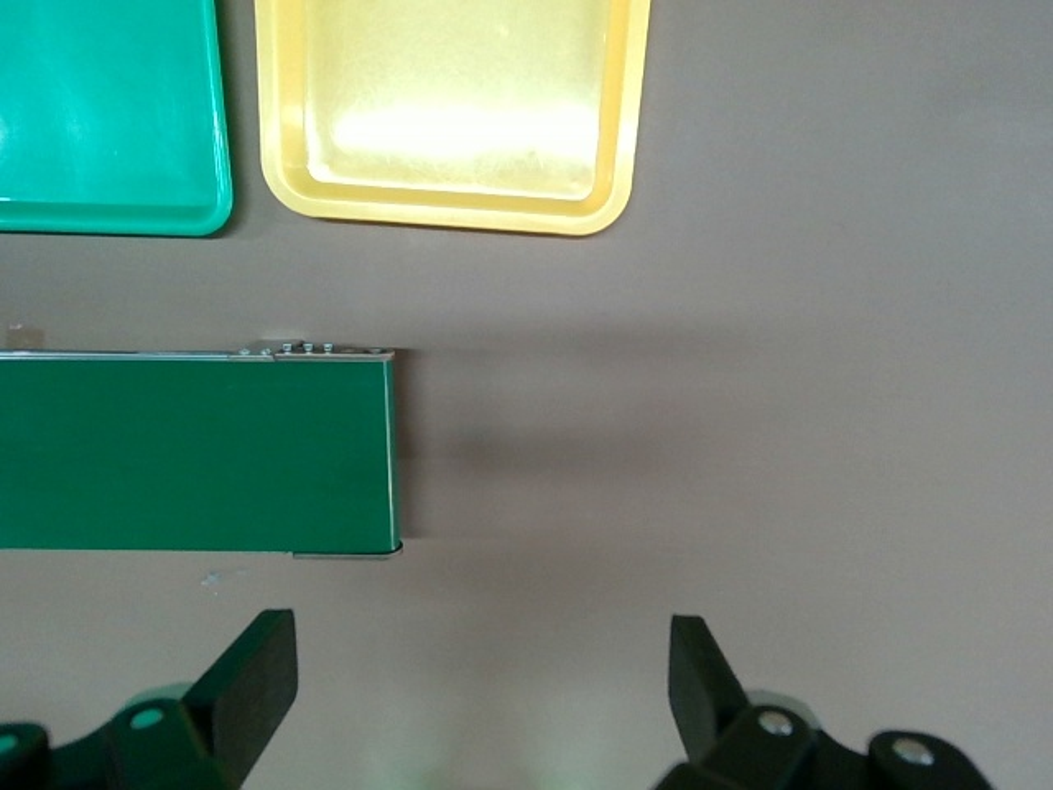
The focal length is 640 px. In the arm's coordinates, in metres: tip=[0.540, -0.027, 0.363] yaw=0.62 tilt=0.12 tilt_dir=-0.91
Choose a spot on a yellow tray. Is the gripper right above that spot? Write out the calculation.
Yellow tray: pixel (466, 114)
Spot straight below the gripper: (510, 366)
Error right in the image ~ -0.028 m
Error up in the image ~ 0.190 m
Image right, in the arm's axes = (cos(yaw), sin(yaw)) = (cos(0.62), sin(0.62)) = (0.814, 0.581)
Image up, in the arm's axes = (-sin(yaw), cos(yaw)) = (-0.581, 0.814)
Move = error right * image right + error up * image up = -0.028 * (0.814, 0.581) + 0.190 * (-0.581, 0.814) = (-0.133, 0.138) m
Goal = tip + move = (0.540, -0.027) + (-0.133, 0.138) = (0.407, 0.111) m
Length of the move = sqrt((-0.133)**2 + 0.138**2) = 0.192 m
Lined up (within 0.02 m)? 0.192 >= 0.02, so no
